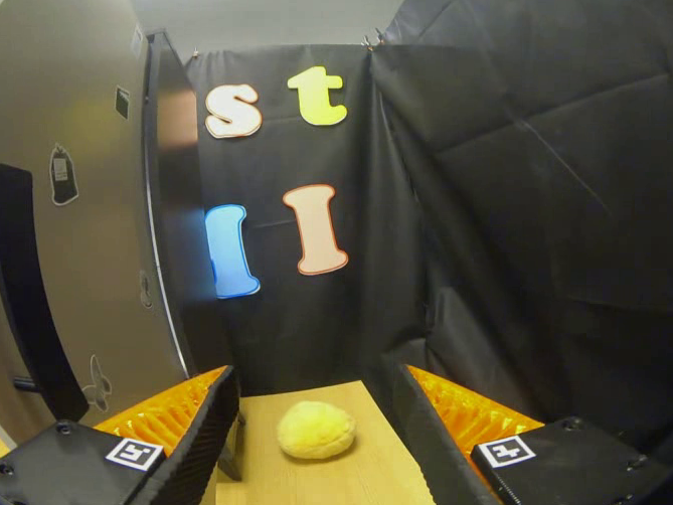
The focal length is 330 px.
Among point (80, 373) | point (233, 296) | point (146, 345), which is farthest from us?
point (233, 296)

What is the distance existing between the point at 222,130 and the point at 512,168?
33.36 inches

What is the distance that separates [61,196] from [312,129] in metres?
0.938

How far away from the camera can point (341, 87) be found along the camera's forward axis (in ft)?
3.362

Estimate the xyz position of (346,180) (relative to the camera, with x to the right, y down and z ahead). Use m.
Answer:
(0.035, -0.264, 1.016)

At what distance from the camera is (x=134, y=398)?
0.218m

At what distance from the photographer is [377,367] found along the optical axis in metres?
1.011

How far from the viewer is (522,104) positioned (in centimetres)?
46.1

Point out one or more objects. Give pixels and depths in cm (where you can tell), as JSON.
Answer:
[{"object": "long dark handle", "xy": [26, 289]}, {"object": "small yellow sponge", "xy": [316, 430], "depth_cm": 52.5}]

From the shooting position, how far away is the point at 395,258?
3.310 ft

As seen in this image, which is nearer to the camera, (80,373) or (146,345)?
(80,373)

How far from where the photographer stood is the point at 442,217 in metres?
0.851

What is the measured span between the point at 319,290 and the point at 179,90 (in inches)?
29.00

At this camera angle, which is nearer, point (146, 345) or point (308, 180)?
point (146, 345)

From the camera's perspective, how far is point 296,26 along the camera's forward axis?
1.024 m

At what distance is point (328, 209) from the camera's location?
3.274 ft

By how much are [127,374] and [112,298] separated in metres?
0.080

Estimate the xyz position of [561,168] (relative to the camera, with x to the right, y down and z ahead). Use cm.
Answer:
(38.5, -15.2, 42.8)
